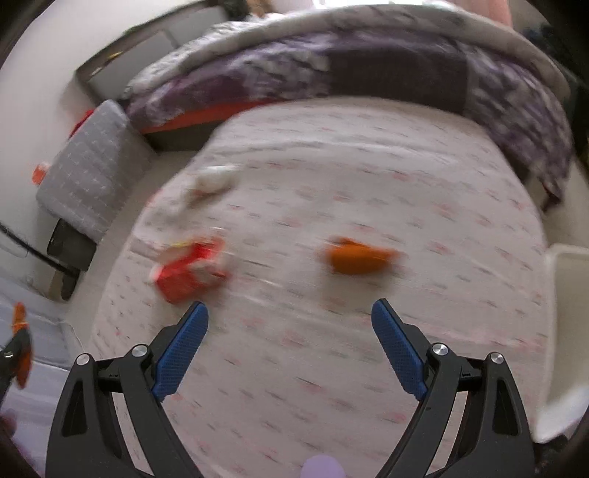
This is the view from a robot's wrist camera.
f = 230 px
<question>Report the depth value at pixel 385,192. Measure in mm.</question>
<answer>216 millimeters</answer>
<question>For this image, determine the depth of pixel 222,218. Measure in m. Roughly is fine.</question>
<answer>0.27 meters</answer>
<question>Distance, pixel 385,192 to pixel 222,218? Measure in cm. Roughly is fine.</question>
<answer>19 centimeters</answer>
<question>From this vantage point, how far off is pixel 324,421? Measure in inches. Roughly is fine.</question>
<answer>6 inches</answer>
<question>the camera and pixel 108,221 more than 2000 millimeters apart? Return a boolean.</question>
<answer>false</answer>
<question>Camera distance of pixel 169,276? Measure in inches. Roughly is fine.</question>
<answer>8 inches</answer>
